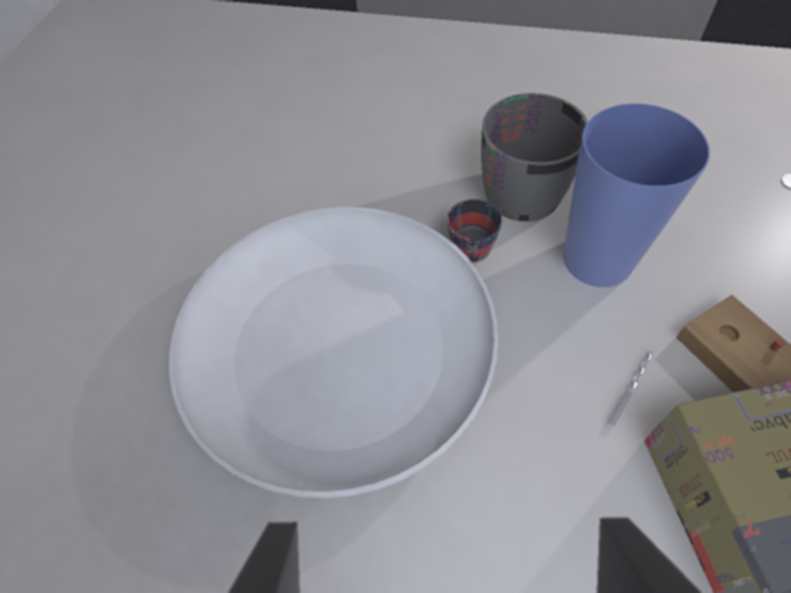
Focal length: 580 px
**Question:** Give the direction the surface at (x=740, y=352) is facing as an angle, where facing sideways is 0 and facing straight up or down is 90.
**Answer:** Approximately 90°

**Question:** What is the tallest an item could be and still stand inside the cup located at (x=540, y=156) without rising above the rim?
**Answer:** Approximately 3.0 inches

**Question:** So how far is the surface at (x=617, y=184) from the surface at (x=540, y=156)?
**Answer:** Approximately 7.3 inches

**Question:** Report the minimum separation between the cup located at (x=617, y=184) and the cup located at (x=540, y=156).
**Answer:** Approximately 0.6 inches

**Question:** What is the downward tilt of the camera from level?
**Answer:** Approximately 56°

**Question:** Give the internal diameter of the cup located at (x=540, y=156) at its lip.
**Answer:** Approximately 3.4 inches

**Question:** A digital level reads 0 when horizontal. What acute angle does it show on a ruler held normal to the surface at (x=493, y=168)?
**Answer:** Approximately 4°

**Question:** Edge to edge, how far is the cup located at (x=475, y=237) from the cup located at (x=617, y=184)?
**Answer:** Approximately 2.1 inches

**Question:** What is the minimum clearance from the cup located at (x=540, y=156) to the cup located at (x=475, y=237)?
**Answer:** Approximately 0.7 inches

